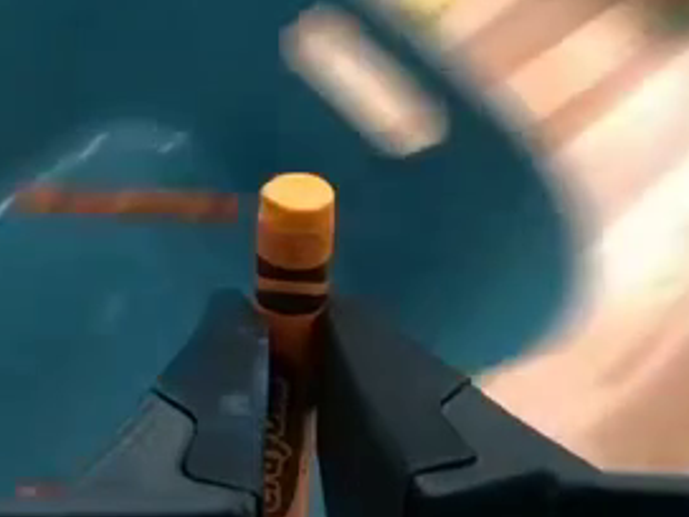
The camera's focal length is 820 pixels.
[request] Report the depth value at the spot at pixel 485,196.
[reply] 26.3 cm
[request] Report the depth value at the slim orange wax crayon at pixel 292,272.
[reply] 9.5 cm
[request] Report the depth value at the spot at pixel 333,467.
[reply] 8.0 cm
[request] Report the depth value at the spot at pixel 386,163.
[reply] 28.2 cm
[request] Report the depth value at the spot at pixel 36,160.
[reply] 30.7 cm
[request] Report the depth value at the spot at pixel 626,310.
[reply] 39.5 cm
